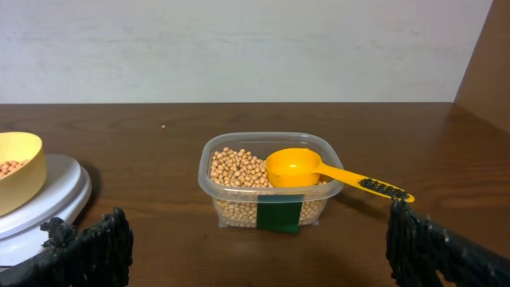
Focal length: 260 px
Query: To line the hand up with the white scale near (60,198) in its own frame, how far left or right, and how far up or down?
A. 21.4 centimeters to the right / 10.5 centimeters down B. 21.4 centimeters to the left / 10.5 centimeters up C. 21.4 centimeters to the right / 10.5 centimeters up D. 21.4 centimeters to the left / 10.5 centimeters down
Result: D.
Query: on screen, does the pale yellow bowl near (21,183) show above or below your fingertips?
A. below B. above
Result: B.
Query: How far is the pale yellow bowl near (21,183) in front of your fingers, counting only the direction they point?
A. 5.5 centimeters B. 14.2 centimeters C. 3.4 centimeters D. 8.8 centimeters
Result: B.
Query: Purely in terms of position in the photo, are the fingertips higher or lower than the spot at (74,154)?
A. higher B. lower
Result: B.
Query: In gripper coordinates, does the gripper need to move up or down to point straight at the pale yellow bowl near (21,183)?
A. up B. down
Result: B.
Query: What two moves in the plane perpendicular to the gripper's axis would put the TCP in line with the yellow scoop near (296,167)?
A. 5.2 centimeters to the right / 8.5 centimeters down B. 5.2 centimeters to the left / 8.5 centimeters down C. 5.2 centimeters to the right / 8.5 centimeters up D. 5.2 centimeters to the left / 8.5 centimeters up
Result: A.
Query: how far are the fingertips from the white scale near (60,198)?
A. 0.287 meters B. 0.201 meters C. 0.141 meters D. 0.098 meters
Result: A.
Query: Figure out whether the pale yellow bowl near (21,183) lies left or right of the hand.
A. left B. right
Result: A.
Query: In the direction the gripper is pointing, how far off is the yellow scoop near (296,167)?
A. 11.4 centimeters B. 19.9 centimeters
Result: B.
